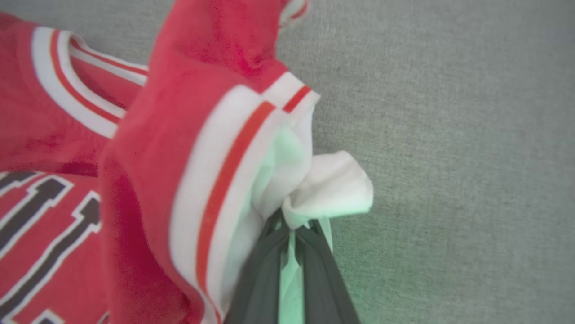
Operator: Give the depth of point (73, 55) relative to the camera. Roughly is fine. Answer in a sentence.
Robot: Along the camera's viewing axis, point (73, 55) is 11 centimeters out.
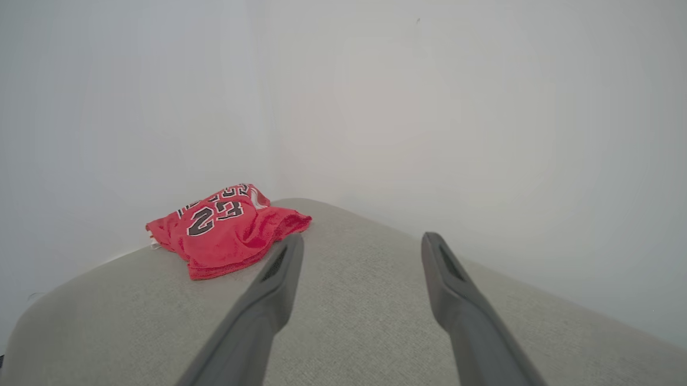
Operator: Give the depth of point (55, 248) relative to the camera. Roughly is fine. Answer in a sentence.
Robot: Along the camera's viewing axis, point (55, 248) is 74 centimeters out.
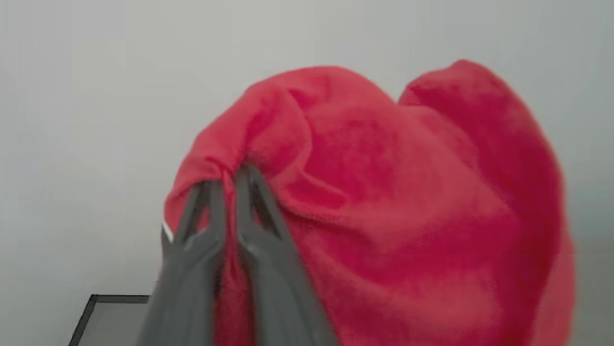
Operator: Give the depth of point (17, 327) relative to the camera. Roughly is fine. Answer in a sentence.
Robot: Along the camera's viewing axis, point (17, 327) is 65 centimeters out.
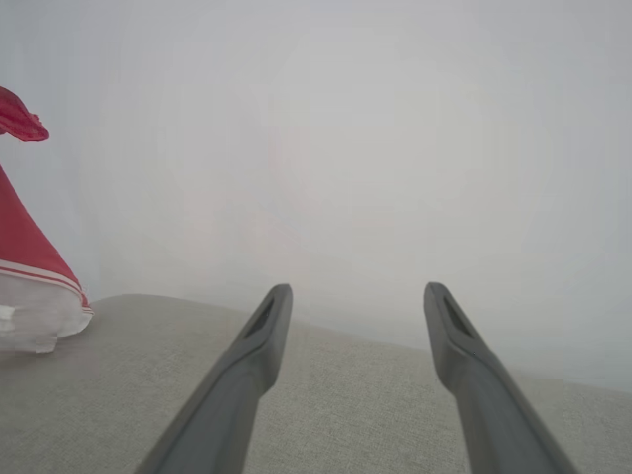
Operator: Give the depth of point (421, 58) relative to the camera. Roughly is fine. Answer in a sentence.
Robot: Along the camera's viewing axis, point (421, 58) is 43 centimeters out.
